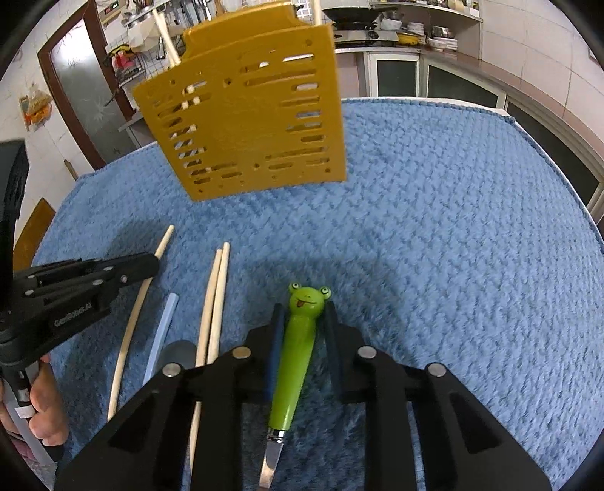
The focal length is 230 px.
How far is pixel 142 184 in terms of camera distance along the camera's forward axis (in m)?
0.27

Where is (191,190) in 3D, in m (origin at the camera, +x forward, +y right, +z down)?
(0.200, -0.106, -0.055)

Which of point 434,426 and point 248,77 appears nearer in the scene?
point 434,426

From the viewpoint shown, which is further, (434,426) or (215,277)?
(215,277)

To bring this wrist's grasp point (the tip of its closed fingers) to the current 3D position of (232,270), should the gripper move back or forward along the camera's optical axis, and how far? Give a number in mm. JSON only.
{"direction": "forward", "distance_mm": 28}

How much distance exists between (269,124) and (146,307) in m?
0.17

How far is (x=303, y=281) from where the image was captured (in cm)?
14.4

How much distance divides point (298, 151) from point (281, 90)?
0.171 ft

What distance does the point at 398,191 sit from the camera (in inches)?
6.92

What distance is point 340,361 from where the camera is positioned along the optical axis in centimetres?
7.3

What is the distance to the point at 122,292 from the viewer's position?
162 mm

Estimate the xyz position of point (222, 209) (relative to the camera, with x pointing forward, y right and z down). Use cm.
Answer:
(19.6, -7.0, -3.4)

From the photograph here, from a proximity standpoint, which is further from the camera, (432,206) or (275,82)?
(432,206)

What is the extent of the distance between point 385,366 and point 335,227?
11.3cm

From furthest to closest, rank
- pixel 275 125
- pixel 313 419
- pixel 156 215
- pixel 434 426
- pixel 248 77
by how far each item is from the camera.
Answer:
1. pixel 156 215
2. pixel 275 125
3. pixel 248 77
4. pixel 313 419
5. pixel 434 426

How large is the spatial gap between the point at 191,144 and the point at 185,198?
76mm

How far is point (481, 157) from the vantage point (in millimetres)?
190

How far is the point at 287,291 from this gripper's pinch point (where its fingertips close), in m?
0.02

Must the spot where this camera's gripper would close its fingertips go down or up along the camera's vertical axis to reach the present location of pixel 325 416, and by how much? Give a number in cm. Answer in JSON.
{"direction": "down", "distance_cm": 5.0}

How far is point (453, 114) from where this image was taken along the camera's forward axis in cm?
25.3

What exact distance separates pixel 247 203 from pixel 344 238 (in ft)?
0.30

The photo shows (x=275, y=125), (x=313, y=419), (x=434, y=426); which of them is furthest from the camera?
(x=275, y=125)

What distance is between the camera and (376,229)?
6.18 inches

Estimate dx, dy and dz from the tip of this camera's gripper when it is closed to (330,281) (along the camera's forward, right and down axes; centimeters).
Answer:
(1.1, 1.6, -1.6)

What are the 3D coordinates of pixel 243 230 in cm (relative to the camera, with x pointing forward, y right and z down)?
(17.7, -4.6, -1.4)

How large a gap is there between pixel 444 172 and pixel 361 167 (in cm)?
8.2

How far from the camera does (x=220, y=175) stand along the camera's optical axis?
0.19m
